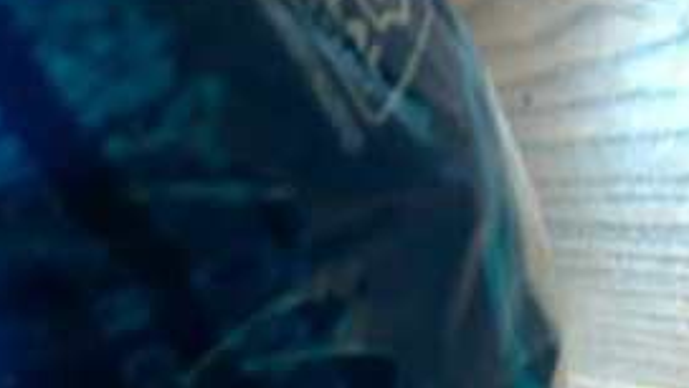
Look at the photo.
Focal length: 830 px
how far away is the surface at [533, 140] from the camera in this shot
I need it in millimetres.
268 millimeters
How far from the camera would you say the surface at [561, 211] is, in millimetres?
270 millimeters
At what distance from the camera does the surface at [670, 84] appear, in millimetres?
256 millimeters
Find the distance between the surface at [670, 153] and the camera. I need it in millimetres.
259 millimeters
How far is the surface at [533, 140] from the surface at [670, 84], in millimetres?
45 millimeters
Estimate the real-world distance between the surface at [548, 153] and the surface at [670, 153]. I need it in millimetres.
38 millimeters
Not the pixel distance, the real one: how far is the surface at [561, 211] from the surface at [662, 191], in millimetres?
32 millimeters
